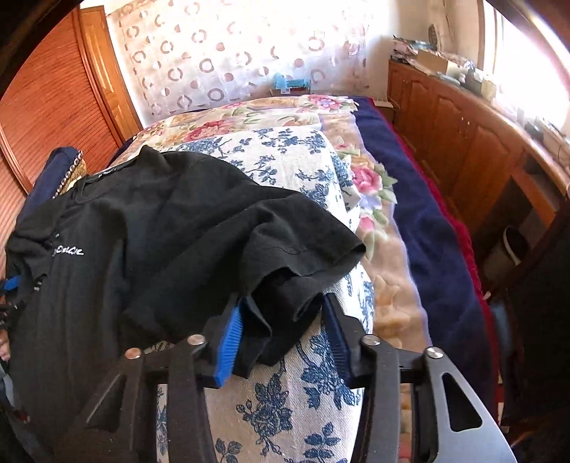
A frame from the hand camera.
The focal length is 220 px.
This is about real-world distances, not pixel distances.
Query: Distance of the spot at column 366, row 83 relative to the spot at column 452, row 274? A rough figure will do.
Result: 1.7 m
Query: how far is the spot at column 329, row 90 from the spot at column 404, row 281 in real life
A rough figure will do.
Result: 1.7 m
Query: Not the pixel distance, the real one: how far is the spot at column 416, row 145 from the spot at column 298, row 77? A rough figure will do.
Result: 1.1 m
Query: Quick one: depth of the spot at column 366, row 83? A rough figure will do.
Result: 1.4 m
Query: Say which is more distant from the camera: the spot at column 416, row 145 or the spot at column 452, row 274.
Result: the spot at column 416, row 145
Query: Depth reading at the spot at column 329, row 90? A rough figure will do.
Result: 1.5 m
Query: Estimate depth: the spot at column 404, row 281. A rough figure will do.
Result: 0.4 m
